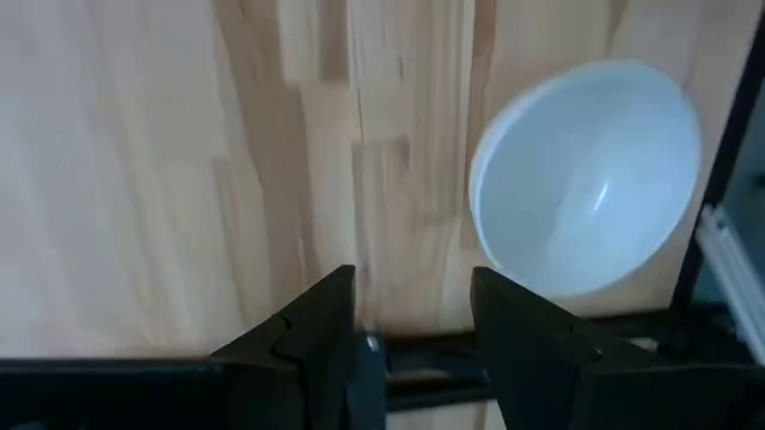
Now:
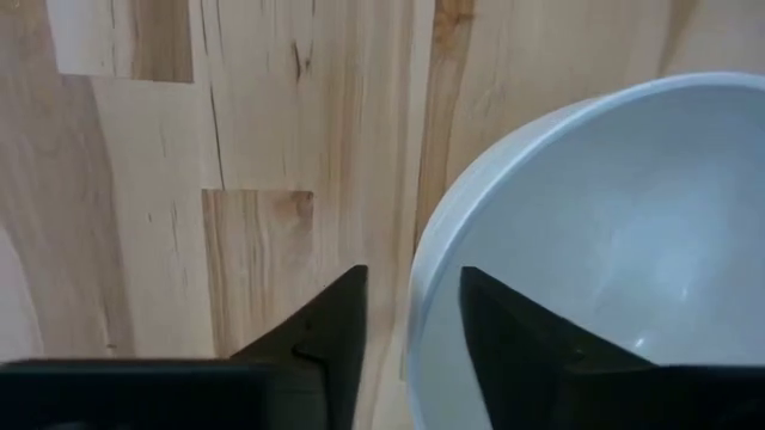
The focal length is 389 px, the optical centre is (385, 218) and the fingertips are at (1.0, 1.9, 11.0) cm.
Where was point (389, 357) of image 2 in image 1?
[452, 237]
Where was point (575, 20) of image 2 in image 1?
[553, 23]
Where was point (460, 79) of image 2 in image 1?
[489, 68]
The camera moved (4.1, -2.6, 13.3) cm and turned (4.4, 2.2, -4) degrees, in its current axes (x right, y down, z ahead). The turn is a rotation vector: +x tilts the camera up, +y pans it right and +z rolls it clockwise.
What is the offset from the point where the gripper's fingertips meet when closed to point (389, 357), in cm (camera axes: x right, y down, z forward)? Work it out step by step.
In image 1: (452, 237)
Lens distortion: small
With the camera's turn undone = (452, 237) rotated by (-4.4, -2.2, 4) degrees = (435, 271)
Shift in y = 271 - 357 = -86 px
Pixels from centre = 271 - 218 = 53 px
Depth = (focal length × move down - pixels from centre × move ahead) / shift = (389 × (-2.6) - 53 × 13.3) / (-86) = (-1011.4 - 704.9) / (-86) = -1716.3 / (-86) = 20.0 cm
Right of the camera = (x - centre x) × depth / focal length = (389 - 385) × 20.0 / 389 = 0.2 cm
Down from the camera = (y - centre y) × depth / focal length = (357 - 218) × 20.0 / 389 = 7.1 cm
Offset = (right, down, depth) - fingertips = (0.2, 7.1, 20.0) - (1.0, 1.9, 11.0) = (-0.8, 5.2, 9.0) cm
Between the fingers? no
